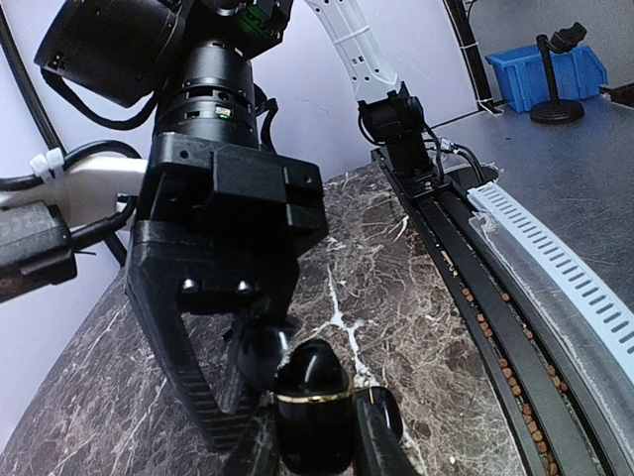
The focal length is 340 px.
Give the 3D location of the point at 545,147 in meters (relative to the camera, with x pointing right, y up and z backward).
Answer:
(0.361, 0.141, -0.420)

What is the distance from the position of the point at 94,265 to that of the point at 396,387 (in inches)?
32.40

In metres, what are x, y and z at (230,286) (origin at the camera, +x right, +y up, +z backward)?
(-0.029, -0.017, -0.122)

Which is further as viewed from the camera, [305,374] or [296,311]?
[296,311]

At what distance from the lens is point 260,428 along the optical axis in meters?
0.078

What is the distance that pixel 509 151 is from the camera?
1.511 ft

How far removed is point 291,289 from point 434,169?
43.7 cm

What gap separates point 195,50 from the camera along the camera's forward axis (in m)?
0.156

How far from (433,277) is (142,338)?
1.375 ft

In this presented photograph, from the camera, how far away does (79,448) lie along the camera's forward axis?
293 millimetres

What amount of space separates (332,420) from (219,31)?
196mm

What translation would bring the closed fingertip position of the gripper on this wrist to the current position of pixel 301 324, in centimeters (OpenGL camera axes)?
(-1.0, -3.5, -25.7)

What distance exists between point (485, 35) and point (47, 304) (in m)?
1.259

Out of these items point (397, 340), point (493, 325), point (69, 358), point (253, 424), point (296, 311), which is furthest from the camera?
point (69, 358)

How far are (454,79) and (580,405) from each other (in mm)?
697

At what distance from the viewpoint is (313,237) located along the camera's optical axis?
129 mm

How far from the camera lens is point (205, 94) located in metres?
0.148

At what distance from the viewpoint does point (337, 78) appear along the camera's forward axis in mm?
660

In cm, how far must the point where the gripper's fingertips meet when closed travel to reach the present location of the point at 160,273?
6.9

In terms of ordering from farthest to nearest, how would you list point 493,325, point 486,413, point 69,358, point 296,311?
point 69,358, point 296,311, point 493,325, point 486,413

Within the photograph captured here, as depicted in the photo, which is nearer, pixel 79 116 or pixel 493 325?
pixel 493 325

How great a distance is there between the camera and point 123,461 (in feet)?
0.858

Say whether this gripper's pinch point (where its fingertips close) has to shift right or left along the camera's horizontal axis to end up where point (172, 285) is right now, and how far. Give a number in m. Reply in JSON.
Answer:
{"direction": "left", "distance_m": 0.049}

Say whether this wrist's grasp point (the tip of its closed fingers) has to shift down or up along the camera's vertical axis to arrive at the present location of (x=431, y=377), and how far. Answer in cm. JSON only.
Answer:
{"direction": "down", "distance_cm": 4.9}

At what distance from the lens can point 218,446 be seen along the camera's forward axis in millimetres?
106

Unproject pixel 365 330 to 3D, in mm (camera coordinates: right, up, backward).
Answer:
(52, -84, -304)

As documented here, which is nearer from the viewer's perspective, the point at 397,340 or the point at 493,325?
the point at 493,325
